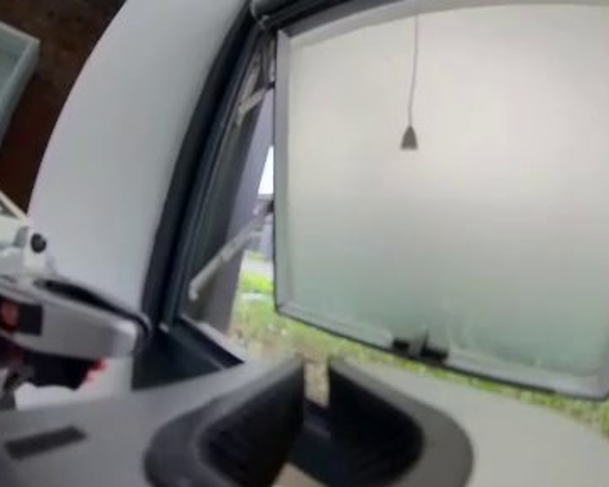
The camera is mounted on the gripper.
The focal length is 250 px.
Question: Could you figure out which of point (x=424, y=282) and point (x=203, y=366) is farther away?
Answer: point (x=424, y=282)

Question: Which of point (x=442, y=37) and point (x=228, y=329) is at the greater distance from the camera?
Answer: point (x=228, y=329)

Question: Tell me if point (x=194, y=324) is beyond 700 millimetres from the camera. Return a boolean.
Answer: false

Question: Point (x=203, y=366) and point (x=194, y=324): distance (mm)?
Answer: 90 millimetres

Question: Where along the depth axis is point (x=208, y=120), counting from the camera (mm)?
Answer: 501 millimetres

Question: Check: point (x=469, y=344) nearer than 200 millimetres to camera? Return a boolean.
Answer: false

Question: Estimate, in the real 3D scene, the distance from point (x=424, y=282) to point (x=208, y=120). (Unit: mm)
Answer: 573 millimetres

